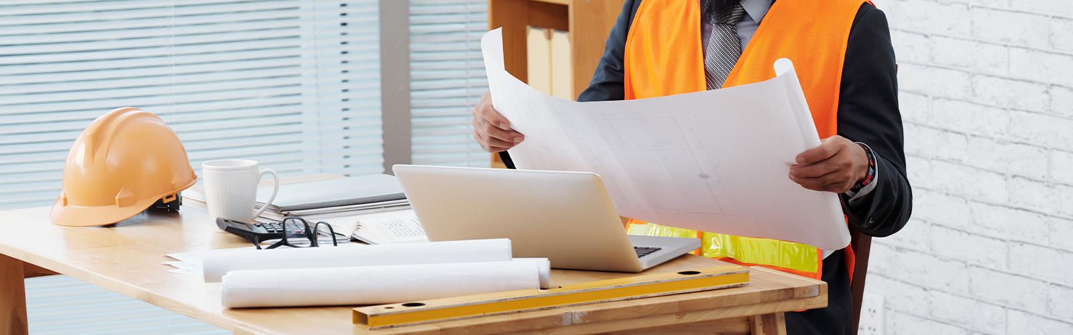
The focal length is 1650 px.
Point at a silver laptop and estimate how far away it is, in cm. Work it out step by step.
Location: (534, 215)
Edge pixels: (395, 174), (697, 247)
Size in the image = sqrt((697 - 395)^2 + (247 - 174)^2) = 311 px
True size ≈ 43.1 cm
Depth = focal length * true size / size in the image = 1650 * 43.1 / 311 = 228.7 cm
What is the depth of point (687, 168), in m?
2.276
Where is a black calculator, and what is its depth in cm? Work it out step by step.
Location: (262, 229)
Edge pixels: (216, 224), (305, 232)
Size in the image = sqrt((305 - 216)^2 + (232 - 224)^2) = 89 px
True size ≈ 14.4 cm
Depth = focal length * true size / size in the image = 1650 * 14.4 / 89 = 267.0 cm
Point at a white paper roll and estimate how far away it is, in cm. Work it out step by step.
Location: (373, 283)
Edge pixels: (220, 291), (538, 276)
Size in the image = sqrt((538 - 220)^2 + (291 - 276)^2) = 318 px
True size ≈ 40.6 cm
Depth = focal length * true size / size in the image = 1650 * 40.6 / 318 = 210.7 cm
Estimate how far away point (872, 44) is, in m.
2.769
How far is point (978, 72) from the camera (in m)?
3.753
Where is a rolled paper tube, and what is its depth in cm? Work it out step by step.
Location: (354, 256)
Edge pixels: (202, 262), (509, 249)
Size in the image = sqrt((509 - 202)^2 + (262 - 249)^2) = 307 px
True size ≈ 41.0 cm
Depth = focal length * true size / size in the image = 1650 * 41.0 / 307 = 220.4 cm
